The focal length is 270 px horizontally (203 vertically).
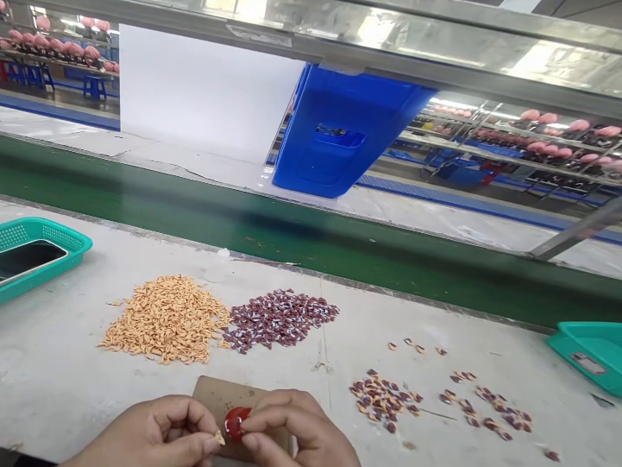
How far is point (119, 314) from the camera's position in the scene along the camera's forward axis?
32.1 centimetres

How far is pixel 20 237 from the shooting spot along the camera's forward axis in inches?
13.21

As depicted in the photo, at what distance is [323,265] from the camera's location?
0.64 metres

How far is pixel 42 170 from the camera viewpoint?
57.4 centimetres

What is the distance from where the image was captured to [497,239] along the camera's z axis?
122.6 centimetres

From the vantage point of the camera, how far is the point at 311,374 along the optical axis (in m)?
0.38

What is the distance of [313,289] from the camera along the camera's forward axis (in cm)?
54.4

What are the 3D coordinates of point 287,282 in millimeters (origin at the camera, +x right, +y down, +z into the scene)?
(-47, 124, 530)

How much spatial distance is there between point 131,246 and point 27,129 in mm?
922

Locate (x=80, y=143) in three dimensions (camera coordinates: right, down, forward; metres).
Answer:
(-0.812, -0.441, 0.802)

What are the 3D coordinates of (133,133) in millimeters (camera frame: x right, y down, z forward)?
(-765, -593, 1057)

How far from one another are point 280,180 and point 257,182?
3.32 inches

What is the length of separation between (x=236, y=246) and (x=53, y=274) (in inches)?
13.82

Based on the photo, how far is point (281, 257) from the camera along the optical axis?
611mm

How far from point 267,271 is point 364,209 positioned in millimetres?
629

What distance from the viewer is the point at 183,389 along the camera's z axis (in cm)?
28.7

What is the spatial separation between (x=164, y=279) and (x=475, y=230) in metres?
1.19

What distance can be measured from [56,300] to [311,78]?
2.950 ft
